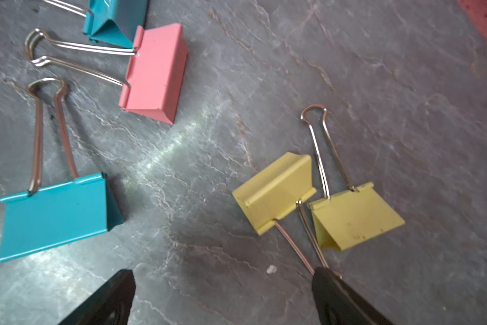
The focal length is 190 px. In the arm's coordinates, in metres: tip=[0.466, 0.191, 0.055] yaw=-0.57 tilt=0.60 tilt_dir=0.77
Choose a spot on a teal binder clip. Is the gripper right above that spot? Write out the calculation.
Teal binder clip: at (57, 214)
Spot straight below the gripper: (213, 257)
Gap right in the image: about -0.087 m
Gap up in the image: about 0.028 m
Image right, in the arm's axes = (cos(yaw), sin(yaw)) = (cos(-0.57), sin(-0.57)) = (0.842, -0.540)
Image up, in the arm's axes = (-sin(yaw), cos(yaw)) = (0.540, 0.842)
Move = gap right * image right + gap up * image up = -0.087 * (0.842, -0.540) + 0.028 * (0.540, 0.842) = (-0.058, 0.071) m
New position = tip + move = (0.466, 0.191) + (-0.058, 0.071) = (0.408, 0.262) m
Length of the move = sqrt((-0.058)^2 + 0.071^2) = 0.092 m
Lined up (within 0.02 m)? 0.092 >= 0.02, so no
